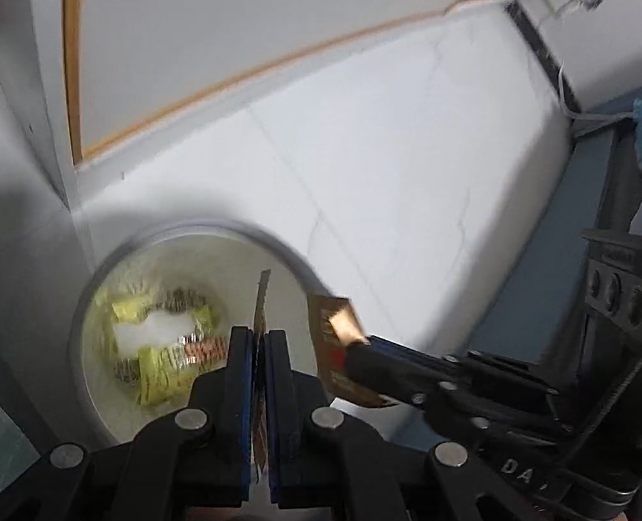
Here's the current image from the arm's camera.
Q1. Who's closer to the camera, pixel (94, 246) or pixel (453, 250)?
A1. Pixel (94, 246) is nearer the lens.

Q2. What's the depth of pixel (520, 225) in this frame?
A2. The depth is 91.2 cm.

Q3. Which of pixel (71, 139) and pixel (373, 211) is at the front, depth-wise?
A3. I'd say pixel (71, 139).

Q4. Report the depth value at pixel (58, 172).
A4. 31.6 cm.

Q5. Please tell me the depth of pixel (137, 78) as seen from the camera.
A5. Roughly 26.3 cm.

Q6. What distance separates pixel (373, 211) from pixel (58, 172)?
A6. About 47.8 cm apart.

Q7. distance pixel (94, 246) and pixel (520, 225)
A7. Around 92.5 cm.

